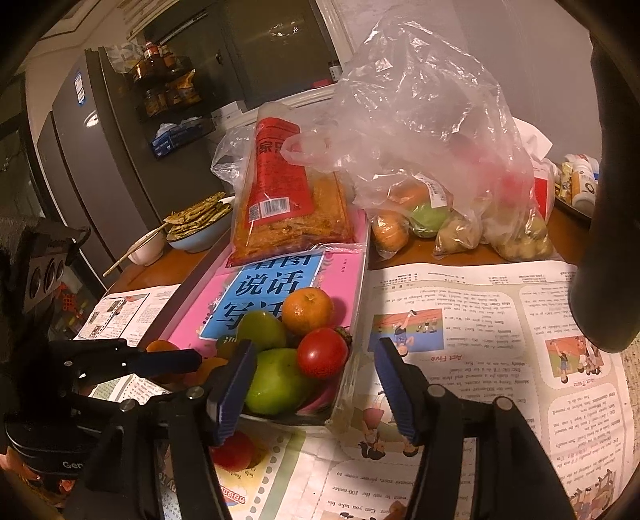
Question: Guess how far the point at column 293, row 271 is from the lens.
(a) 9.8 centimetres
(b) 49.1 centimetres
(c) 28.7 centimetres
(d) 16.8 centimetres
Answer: (c) 28.7 centimetres

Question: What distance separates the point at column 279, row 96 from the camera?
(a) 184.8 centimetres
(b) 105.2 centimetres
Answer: (b) 105.2 centimetres

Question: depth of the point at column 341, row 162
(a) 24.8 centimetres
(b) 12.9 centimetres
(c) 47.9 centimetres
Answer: (a) 24.8 centimetres

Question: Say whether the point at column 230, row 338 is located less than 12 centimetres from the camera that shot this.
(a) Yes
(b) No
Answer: (b) No

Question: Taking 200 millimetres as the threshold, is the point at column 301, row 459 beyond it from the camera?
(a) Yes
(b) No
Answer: (b) No

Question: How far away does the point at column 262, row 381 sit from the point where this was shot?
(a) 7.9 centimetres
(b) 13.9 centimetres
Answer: (b) 13.9 centimetres

